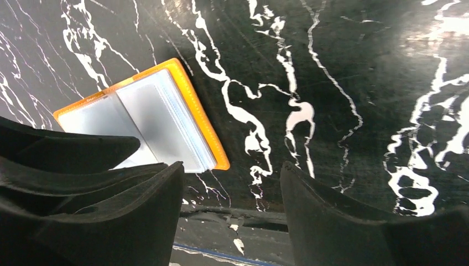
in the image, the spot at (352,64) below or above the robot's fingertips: Above
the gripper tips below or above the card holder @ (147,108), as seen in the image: Below
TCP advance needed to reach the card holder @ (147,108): 7.1 centimeters
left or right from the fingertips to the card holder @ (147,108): Left
